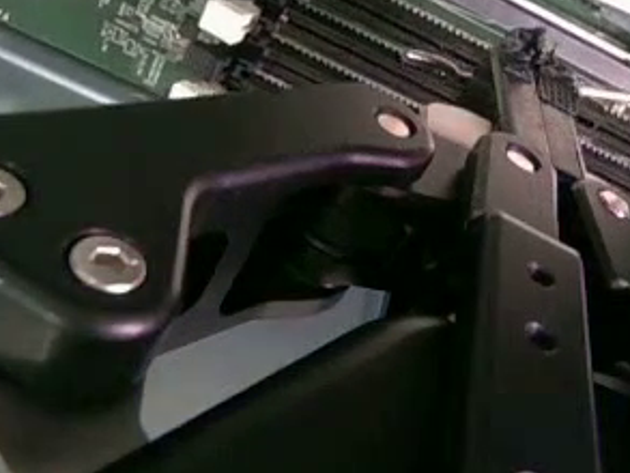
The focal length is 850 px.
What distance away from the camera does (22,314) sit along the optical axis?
0.07m

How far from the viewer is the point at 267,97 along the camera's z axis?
0.10 m

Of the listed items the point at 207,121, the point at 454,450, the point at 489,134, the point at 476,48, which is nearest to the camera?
the point at 454,450

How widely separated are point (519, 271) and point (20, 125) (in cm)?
5.2

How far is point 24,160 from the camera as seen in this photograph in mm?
81

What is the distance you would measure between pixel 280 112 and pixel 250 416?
4.1 cm

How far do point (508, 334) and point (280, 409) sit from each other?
0.89 inches

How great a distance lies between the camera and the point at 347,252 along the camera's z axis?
0.361 ft

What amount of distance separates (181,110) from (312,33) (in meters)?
0.09

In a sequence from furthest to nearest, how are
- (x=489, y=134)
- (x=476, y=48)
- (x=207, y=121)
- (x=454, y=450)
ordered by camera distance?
(x=476, y=48) → (x=489, y=134) → (x=207, y=121) → (x=454, y=450)

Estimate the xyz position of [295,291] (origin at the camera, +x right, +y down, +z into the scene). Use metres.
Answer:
(-0.002, 0.007, 0.109)

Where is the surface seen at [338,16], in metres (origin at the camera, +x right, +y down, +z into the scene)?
(0.005, -0.046, 0.176)

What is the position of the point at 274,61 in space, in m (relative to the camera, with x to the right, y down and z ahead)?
(-0.008, -0.037, 0.182)

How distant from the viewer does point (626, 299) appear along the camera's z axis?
0.326 ft

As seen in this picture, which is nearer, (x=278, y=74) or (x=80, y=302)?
(x=80, y=302)

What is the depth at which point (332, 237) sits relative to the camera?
109 millimetres

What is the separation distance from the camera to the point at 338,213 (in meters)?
0.11

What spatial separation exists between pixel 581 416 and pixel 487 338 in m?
0.01

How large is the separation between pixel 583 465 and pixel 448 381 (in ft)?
0.05

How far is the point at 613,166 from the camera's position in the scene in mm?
185

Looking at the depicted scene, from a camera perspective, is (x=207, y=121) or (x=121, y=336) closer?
(x=121, y=336)

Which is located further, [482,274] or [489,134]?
[489,134]

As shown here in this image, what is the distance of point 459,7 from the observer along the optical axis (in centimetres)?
17.0
